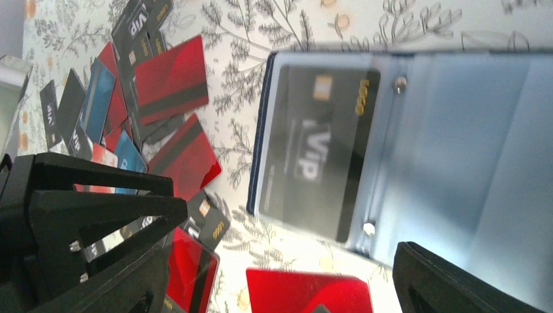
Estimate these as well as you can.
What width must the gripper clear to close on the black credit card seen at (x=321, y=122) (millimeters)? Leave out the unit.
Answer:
53
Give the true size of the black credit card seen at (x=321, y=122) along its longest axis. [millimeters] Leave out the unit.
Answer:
84
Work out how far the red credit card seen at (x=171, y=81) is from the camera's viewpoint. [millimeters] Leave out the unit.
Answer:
228
